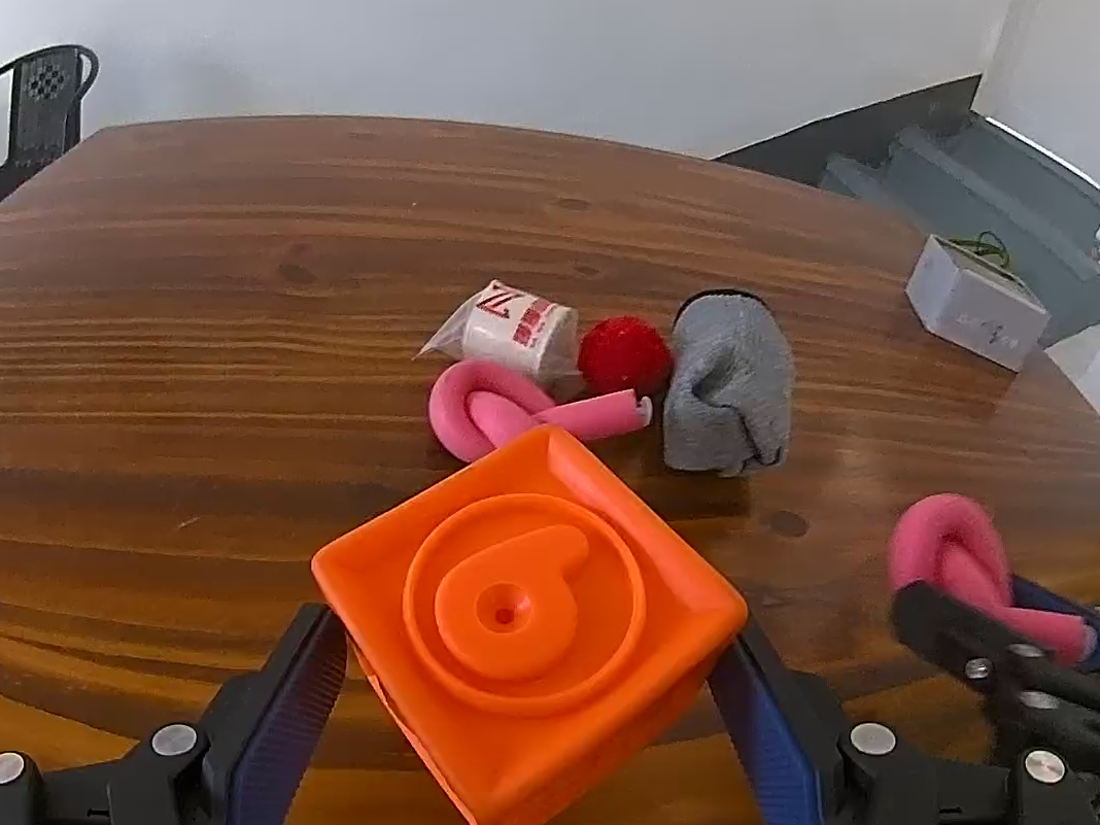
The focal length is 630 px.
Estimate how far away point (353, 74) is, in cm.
153.2
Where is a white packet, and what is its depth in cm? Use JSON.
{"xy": [515, 332], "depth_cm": 25.6}
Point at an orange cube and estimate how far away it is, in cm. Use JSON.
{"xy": [530, 638], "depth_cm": 9.0}
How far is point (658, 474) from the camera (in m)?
0.251
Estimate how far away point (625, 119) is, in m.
1.639
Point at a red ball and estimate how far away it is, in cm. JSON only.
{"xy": [623, 354], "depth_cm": 25.6}
